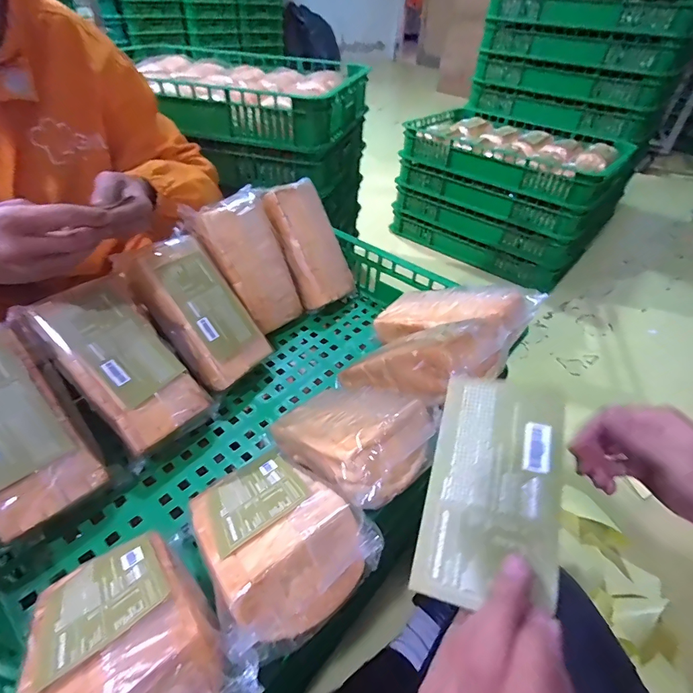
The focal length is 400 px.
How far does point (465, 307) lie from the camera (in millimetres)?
487

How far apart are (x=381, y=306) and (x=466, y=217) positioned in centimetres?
73.7

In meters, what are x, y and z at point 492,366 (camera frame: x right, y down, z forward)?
(0.144, 0.020, 0.392)

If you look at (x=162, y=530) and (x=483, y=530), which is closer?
(x=483, y=530)

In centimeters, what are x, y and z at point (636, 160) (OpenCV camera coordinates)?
(133.2, -85.3, 182.6)

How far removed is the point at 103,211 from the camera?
14.89 inches

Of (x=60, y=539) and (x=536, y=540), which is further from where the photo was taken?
(x=60, y=539)

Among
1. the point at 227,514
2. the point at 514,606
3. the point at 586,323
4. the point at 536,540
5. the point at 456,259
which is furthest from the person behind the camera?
the point at 456,259

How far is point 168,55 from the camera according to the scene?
100.4cm

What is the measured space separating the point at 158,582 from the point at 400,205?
1.327 m

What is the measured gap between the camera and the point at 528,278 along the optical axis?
1225 mm

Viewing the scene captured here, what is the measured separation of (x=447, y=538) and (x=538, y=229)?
1.114 metres

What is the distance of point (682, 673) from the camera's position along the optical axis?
52.9 centimetres

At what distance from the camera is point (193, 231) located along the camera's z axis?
0.531 m

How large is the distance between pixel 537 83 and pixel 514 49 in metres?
0.136

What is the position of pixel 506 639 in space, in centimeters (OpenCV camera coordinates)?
(6.9, 12.6, 17.1)

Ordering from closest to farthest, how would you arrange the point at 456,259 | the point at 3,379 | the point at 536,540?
the point at 536,540, the point at 3,379, the point at 456,259

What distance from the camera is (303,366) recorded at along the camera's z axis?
1.869ft

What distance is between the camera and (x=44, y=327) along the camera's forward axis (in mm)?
409

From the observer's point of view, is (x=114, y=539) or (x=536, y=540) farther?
(x=114, y=539)

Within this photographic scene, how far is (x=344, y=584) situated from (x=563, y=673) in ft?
0.406

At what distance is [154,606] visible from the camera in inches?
9.05

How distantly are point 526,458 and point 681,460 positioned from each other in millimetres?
149
